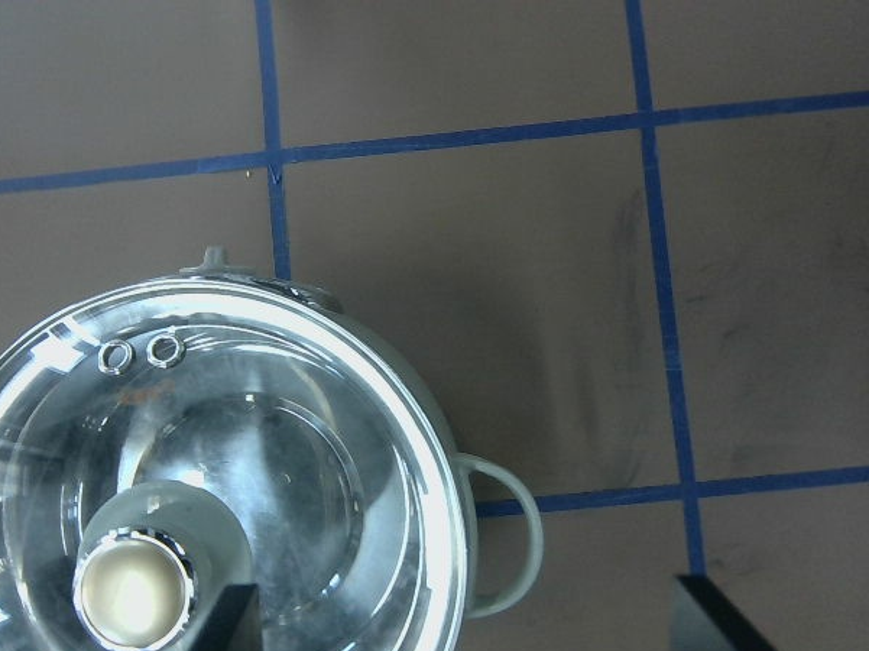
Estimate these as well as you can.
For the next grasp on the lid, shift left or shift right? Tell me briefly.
Pretty sure it's left.
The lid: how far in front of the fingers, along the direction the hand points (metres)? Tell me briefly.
That'd be 0.198 m.
